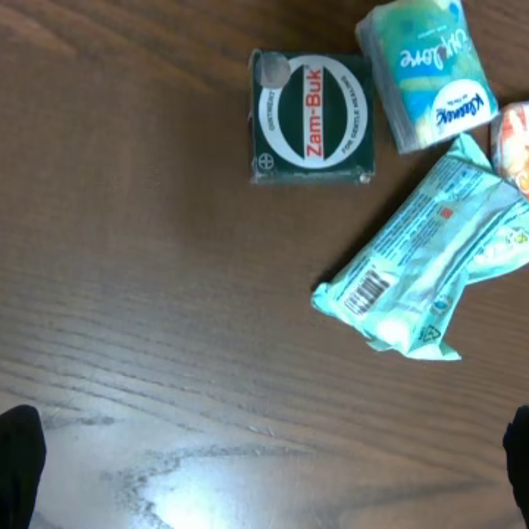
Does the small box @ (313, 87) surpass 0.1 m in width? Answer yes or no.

no

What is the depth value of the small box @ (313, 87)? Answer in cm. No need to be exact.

About 24 cm from the camera.

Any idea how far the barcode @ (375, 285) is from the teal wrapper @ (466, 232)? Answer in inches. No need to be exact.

It's about 2 in.

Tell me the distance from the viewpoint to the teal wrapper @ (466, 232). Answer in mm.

That's 241 mm.

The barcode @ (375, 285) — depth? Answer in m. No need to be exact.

Maybe 0.24 m.

